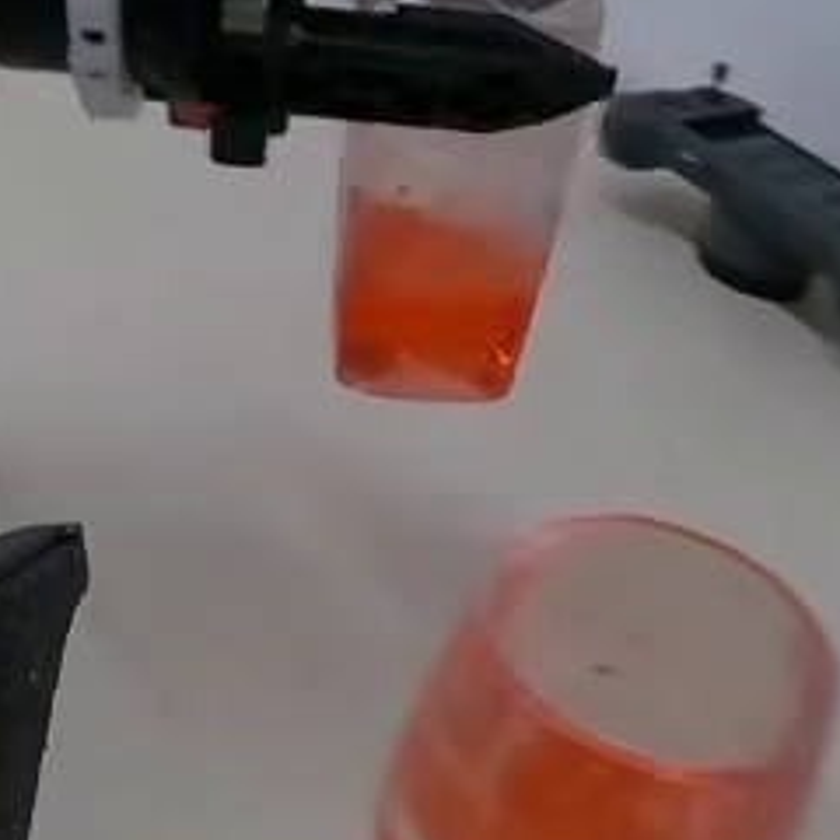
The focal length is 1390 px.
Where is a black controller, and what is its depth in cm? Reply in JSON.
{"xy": [796, 215], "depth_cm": 64.7}
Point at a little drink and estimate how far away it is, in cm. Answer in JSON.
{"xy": [439, 299], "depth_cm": 34.2}
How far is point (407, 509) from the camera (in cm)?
48.6
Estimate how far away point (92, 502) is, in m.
0.452
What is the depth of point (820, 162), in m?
0.703
